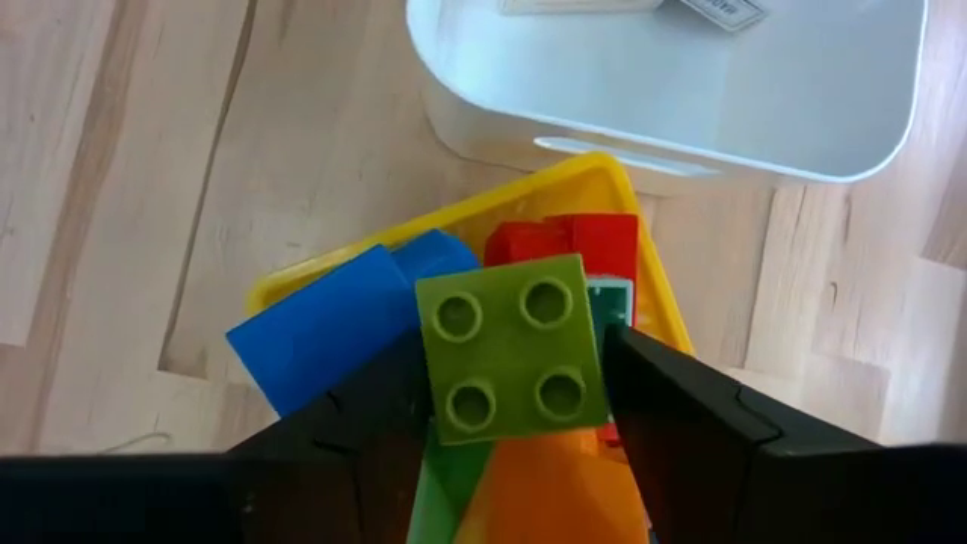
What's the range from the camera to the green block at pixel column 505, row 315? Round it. Roughly 9 centimeters
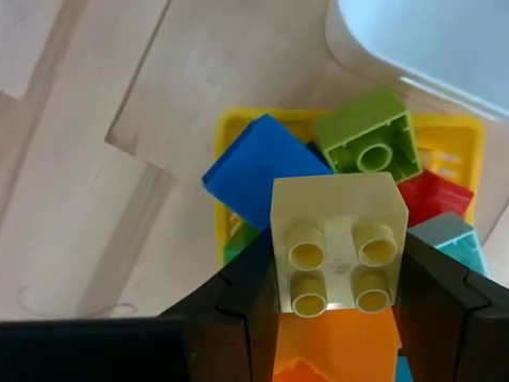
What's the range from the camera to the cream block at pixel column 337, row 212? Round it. Roughly 8 centimeters
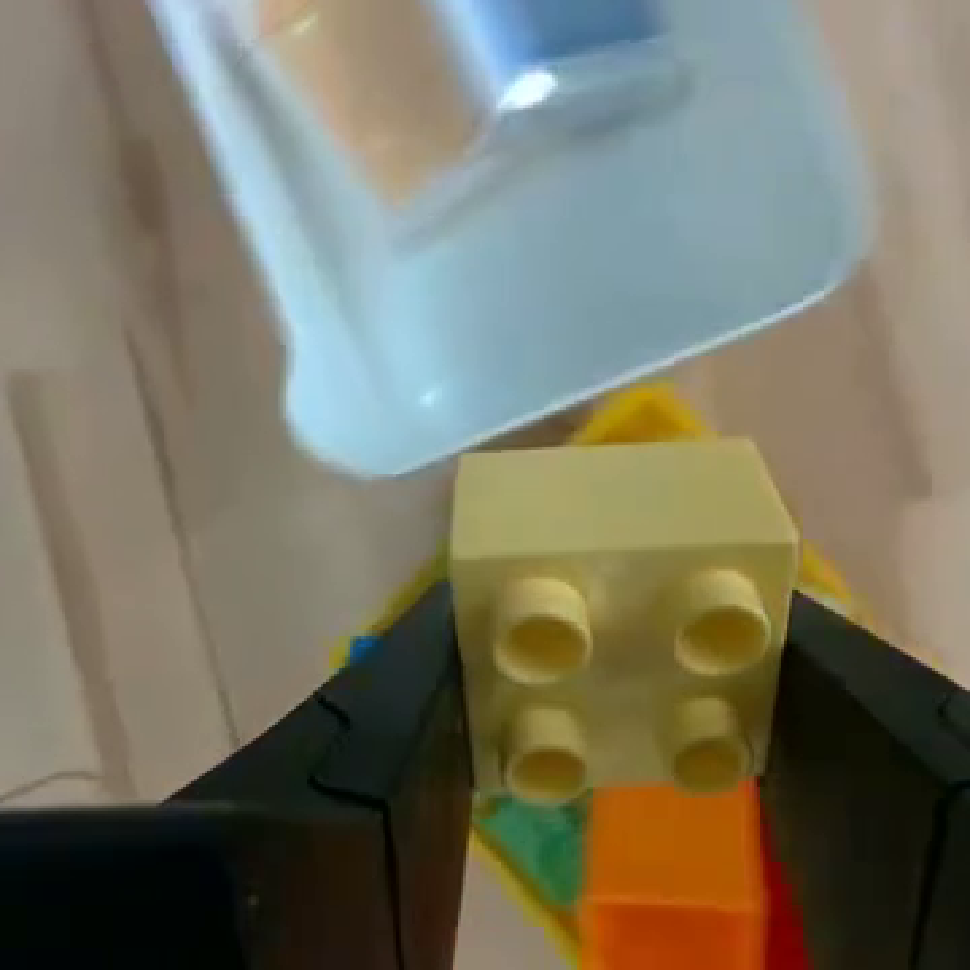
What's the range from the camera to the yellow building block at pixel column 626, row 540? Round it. Roughly 8 centimeters
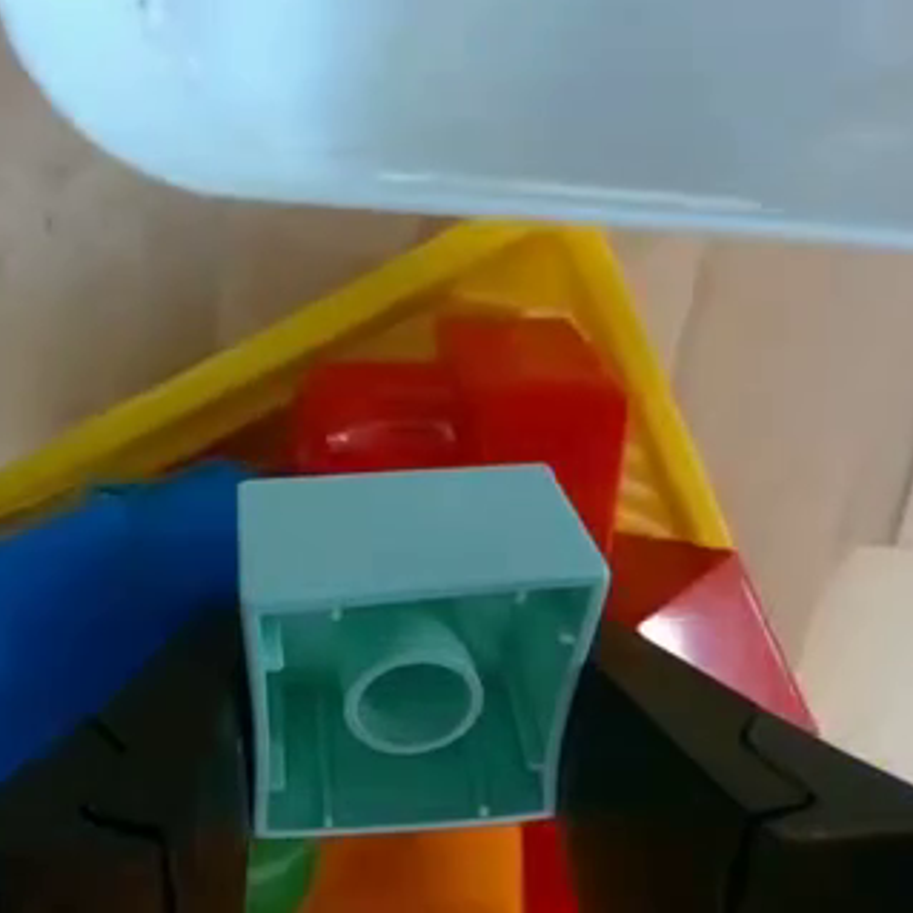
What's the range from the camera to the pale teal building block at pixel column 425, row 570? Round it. Roughly 8 centimeters
